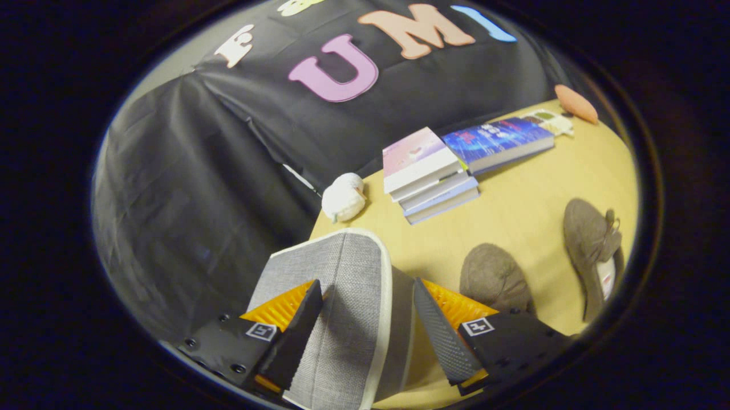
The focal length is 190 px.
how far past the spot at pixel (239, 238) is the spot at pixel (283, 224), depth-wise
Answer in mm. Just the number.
170

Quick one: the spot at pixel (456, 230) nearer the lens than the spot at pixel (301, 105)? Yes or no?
yes

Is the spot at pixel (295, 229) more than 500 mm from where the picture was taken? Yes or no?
yes

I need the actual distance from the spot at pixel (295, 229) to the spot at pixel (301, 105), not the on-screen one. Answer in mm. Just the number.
602

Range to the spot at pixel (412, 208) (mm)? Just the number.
378

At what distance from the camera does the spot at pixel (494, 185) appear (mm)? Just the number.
320

